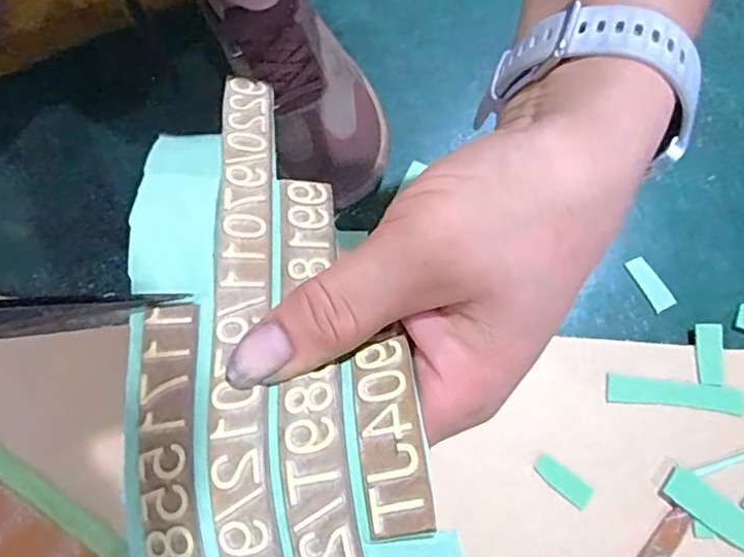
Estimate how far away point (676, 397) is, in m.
0.472
